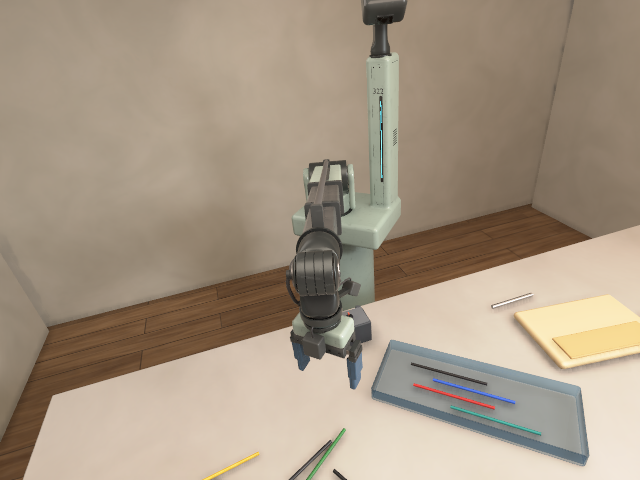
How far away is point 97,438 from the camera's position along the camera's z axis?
0.889 m

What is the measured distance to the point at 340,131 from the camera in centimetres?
236.4

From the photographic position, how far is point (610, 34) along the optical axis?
2215 mm

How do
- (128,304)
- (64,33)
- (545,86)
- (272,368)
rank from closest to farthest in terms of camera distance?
(272,368) → (64,33) → (128,304) → (545,86)

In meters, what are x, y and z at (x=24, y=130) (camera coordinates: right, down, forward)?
(-1.450, -0.537, 1.874)

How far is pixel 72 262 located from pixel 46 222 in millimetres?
275

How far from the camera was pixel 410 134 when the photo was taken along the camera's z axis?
2519 mm

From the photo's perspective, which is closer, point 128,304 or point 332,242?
point 332,242

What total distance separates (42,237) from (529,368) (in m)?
2.405

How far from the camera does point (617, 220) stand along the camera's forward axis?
95.91 inches

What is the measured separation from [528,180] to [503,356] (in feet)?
8.147

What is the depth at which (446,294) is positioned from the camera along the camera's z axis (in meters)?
1.202

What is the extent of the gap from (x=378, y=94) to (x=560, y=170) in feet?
7.149

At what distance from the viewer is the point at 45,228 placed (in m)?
2.114

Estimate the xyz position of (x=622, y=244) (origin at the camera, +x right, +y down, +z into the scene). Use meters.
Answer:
(1.059, 0.016, 1.338)

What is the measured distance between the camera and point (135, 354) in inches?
83.01

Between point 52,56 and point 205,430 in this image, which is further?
point 52,56

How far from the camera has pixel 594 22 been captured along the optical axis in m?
2.285

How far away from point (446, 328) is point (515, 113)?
87.49 inches

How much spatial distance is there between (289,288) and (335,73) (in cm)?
190.7

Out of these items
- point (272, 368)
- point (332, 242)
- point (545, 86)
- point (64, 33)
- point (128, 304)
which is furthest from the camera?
point (545, 86)

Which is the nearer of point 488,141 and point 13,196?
point 13,196

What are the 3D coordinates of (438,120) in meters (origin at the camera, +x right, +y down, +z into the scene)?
(0.786, -0.792, 2.533)
